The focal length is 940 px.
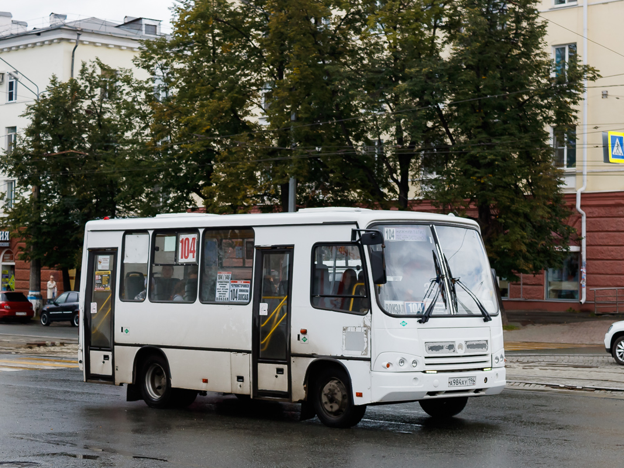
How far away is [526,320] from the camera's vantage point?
34239mm

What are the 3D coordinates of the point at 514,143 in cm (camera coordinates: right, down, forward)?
(603, -271, 2799)

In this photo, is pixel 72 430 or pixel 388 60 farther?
pixel 388 60

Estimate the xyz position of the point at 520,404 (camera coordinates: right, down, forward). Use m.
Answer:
(2.96, 2.42, 13.32)

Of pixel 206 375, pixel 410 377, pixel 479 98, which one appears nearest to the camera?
pixel 410 377

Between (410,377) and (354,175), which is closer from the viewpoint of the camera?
(410,377)

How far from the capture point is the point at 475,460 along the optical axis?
901 cm

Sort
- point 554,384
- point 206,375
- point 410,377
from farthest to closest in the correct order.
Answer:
point 554,384 → point 206,375 → point 410,377

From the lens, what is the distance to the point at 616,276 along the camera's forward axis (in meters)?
34.8

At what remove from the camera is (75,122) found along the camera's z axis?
41.6m

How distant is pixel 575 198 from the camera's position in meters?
36.0

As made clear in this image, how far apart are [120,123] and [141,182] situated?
4.80 metres

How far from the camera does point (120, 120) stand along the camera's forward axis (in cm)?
3895

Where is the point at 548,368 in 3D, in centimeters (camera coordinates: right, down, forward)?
(486, 276, 1933)

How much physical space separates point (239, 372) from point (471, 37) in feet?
62.6

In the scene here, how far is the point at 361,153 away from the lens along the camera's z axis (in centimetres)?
3089

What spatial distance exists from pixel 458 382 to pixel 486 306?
113cm

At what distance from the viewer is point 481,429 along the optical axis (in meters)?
11.0

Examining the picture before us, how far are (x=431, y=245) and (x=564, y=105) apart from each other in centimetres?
1888

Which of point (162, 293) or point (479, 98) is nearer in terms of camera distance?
point (162, 293)

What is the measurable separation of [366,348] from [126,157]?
26.9 meters

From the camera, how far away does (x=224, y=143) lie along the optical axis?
3226 centimetres

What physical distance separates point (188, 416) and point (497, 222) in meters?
18.9
